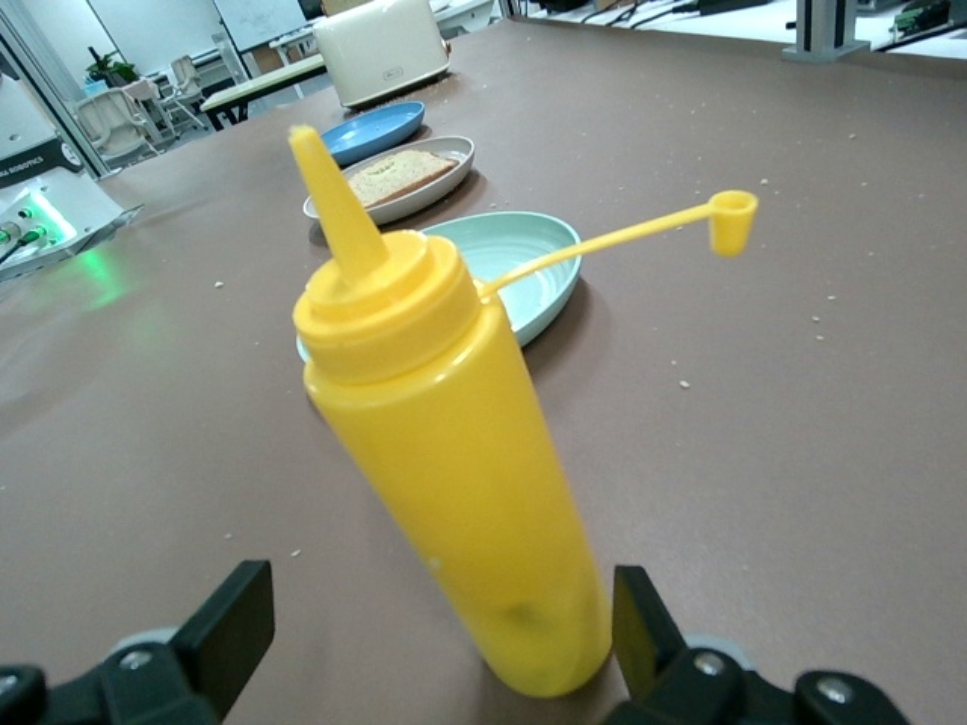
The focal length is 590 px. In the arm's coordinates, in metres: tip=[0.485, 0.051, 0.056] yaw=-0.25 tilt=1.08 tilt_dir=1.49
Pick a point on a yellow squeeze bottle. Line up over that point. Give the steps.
Yellow squeeze bottle: at (417, 378)
Going straight down, the gripper lands at: (448, 577)
Offset right in the picture ≈ 0.022 m (measured parallel to the ground, though from here the point appears left of the landing spot)
Offset up in the picture ≈ -0.010 m (measured parallel to the ground, though from here the point appears above the landing spot)
Picture right, in the arm's axes = (cos(yaw), sin(yaw)) = (cos(-0.25), sin(-0.25)) = (0.969, -0.247)
Picture up, in the arm's axes = (-sin(yaw), cos(yaw)) = (0.247, 0.969)
Move = offset right * picture right + offset up * picture up = 0.022 * (0.969, -0.247) + (-0.010) * (0.247, 0.969) = (0.019, -0.015) m
Goal = tip + move = (0.485, 0.051) + (0.019, -0.015) = (0.504, 0.036) m
Distance to move = sqrt(0.019^2 + (-0.015)^2) = 0.024 m
Lined up before moving (within 0.02 m)? 0.024 >= 0.02, so no
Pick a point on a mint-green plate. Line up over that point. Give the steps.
Mint-green plate: at (494, 242)
Going straight down, the gripper lands at: (448, 577)
Offset right in the picture ≈ 0.006 m
Offset up in the picture ≈ 0.320 m
Picture right, in the arm's axes = (cos(yaw), sin(yaw)) = (cos(-0.25), sin(-0.25)) = (0.969, -0.247)
Picture up, in the arm's axes = (-sin(yaw), cos(yaw)) = (0.247, 0.969)
Move = offset right * picture right + offset up * picture up = 0.006 * (0.969, -0.247) + 0.320 * (0.247, 0.969) = (0.085, 0.309) m
Goal = tip + move = (0.485, 0.051) + (0.085, 0.309) = (0.570, 0.360) m
Distance to move = sqrt(0.085^2 + 0.309^2) = 0.320 m
Lined up before moving (within 0.02 m)? 0.320 >= 0.02, so no
